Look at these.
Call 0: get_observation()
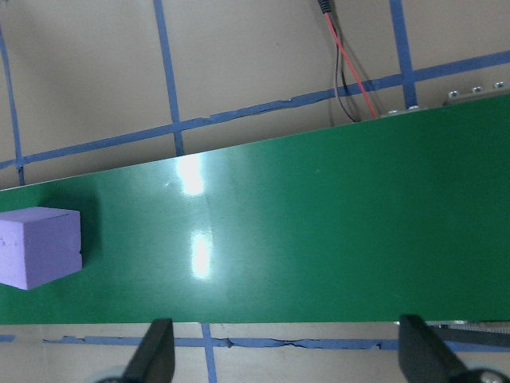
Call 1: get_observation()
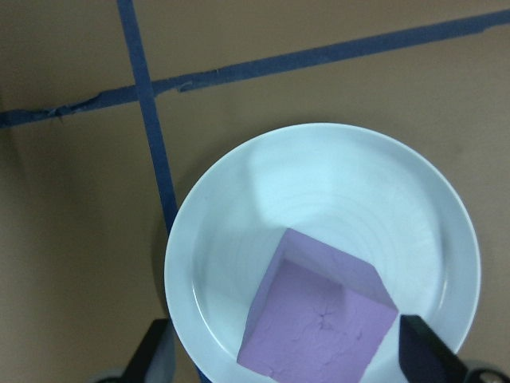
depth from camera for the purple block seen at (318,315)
roughly 171 millimetres
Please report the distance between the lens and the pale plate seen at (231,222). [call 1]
roughly 232 millimetres
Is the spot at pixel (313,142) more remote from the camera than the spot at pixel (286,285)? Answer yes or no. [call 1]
yes
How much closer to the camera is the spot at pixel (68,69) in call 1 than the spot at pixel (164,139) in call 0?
181 millimetres
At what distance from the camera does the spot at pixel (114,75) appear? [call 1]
roughly 232 millimetres
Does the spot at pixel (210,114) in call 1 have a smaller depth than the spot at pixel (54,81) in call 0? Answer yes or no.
yes
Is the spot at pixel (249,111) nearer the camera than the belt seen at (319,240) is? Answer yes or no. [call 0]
no
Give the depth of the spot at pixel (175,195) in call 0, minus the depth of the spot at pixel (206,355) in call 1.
93 millimetres
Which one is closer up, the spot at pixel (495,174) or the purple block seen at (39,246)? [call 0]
the spot at pixel (495,174)
